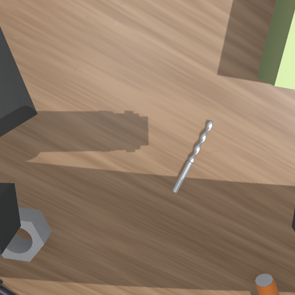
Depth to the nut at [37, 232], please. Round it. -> 9 inches
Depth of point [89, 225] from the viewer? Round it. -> 10 inches
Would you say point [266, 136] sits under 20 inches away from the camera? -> yes
